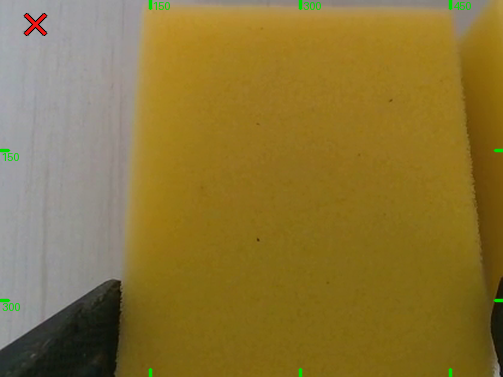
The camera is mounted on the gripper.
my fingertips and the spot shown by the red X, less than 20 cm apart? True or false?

true

